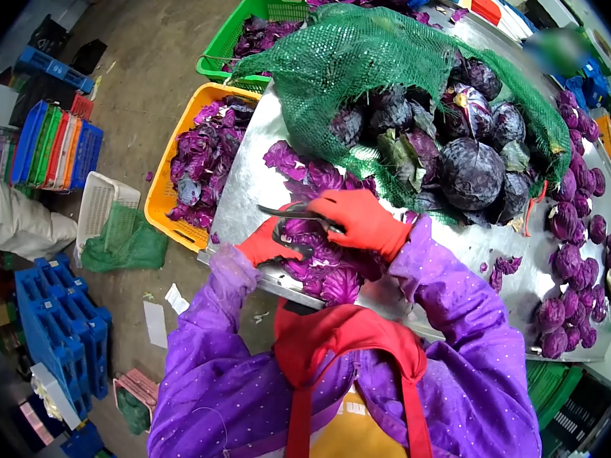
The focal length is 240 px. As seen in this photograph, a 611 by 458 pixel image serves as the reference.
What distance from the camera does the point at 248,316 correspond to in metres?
1.27

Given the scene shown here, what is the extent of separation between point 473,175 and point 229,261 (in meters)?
0.45

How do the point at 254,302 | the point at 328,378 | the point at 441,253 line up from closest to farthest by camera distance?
the point at 328,378 → the point at 441,253 → the point at 254,302

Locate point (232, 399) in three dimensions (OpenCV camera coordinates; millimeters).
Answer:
(-74, 171, 182)

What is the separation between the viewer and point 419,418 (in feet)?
0.50

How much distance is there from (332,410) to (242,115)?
2.784ft

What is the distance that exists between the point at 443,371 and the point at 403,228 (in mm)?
205

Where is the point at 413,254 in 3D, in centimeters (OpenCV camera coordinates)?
(14.1, 3.3, 28.3)

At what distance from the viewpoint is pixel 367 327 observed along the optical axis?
0.29m

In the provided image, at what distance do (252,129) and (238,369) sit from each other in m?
0.48

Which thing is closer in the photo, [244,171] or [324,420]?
[324,420]

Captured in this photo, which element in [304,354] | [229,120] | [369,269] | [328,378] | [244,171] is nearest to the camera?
[328,378]

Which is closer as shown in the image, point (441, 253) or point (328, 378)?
point (328, 378)

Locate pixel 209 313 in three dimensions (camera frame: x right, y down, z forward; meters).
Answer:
(-0.151, 0.132, 0.330)

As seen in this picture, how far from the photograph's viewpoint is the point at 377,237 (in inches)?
11.92

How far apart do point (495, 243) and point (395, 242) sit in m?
0.41

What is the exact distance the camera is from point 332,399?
7.40 inches

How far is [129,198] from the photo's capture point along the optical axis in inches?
44.47

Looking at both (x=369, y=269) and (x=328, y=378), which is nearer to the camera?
(x=328, y=378)

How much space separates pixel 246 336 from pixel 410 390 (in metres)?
1.28

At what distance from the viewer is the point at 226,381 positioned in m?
0.21

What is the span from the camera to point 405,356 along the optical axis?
26.4 centimetres

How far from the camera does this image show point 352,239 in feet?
1.00
